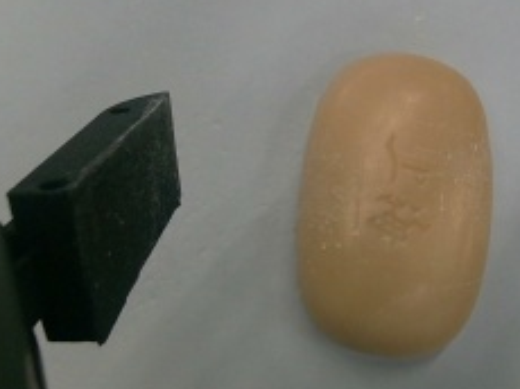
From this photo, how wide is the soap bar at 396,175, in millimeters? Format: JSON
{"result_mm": 55}
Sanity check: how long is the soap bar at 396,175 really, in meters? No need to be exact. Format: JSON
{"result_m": 0.09}
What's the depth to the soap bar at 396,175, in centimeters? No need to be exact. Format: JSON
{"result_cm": 14}
